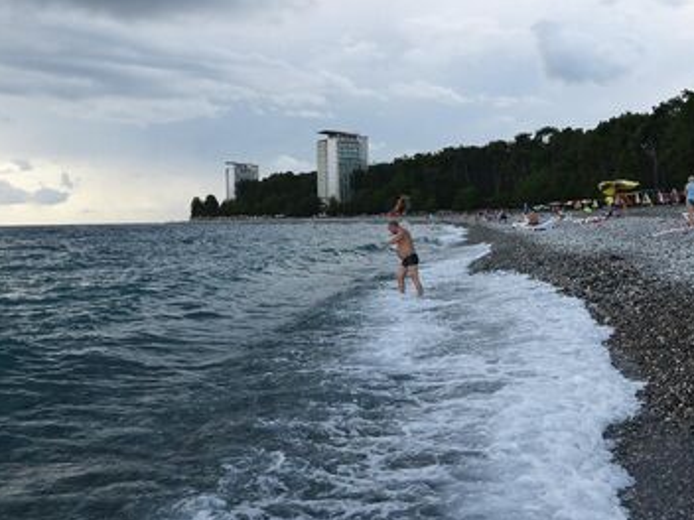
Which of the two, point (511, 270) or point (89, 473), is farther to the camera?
point (511, 270)

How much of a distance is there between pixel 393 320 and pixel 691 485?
10542 mm

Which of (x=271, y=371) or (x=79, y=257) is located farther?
(x=79, y=257)

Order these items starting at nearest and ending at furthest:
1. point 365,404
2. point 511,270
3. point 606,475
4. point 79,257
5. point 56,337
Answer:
1. point 606,475
2. point 365,404
3. point 56,337
4. point 511,270
5. point 79,257

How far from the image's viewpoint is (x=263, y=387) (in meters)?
10.3

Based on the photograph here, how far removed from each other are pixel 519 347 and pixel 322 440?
474cm

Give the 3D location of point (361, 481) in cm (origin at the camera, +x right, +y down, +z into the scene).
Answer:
(14, 200, 645)

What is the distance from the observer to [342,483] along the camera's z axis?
21.1 feet

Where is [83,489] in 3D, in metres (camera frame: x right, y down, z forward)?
(-2.42, 2.12, 6.73)

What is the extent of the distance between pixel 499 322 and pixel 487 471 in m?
7.69

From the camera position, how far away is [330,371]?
1098cm

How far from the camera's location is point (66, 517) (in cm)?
615

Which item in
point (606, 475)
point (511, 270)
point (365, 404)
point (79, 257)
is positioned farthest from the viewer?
point (79, 257)

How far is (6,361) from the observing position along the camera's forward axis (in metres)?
12.7

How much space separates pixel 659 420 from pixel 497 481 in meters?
2.05

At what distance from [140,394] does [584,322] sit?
7.65 m

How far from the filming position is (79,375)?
1167 centimetres

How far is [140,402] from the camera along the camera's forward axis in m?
9.87

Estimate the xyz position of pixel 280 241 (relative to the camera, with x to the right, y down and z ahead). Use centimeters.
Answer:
(-716, -205, 7871)

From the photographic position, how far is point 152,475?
702cm

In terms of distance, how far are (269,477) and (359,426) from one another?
1.65 m

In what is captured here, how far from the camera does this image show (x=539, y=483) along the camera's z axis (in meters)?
6.01
